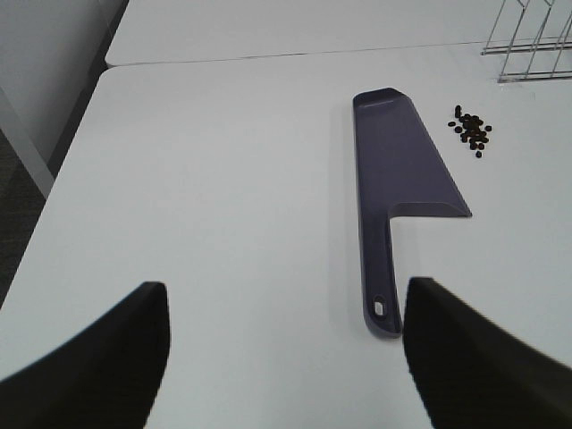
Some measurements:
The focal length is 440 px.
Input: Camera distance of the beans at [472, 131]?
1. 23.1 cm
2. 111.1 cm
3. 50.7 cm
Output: 3.
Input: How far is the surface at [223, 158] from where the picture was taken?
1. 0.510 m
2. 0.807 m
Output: 1.
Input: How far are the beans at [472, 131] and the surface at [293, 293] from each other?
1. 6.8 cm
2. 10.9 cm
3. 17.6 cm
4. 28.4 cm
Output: 4.
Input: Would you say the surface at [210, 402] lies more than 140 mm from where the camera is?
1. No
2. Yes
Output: 2.
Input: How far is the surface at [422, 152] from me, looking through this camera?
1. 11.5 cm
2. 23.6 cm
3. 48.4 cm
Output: 3.
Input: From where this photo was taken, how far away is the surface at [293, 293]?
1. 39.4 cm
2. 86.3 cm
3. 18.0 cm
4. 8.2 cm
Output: 1.
